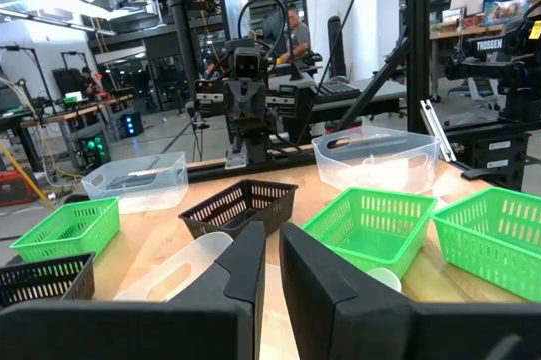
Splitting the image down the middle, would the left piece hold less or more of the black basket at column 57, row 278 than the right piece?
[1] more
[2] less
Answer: 1
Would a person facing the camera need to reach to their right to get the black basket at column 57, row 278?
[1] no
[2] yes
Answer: 2
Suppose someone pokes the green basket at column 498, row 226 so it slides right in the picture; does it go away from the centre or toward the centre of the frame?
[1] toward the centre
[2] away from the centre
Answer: 2
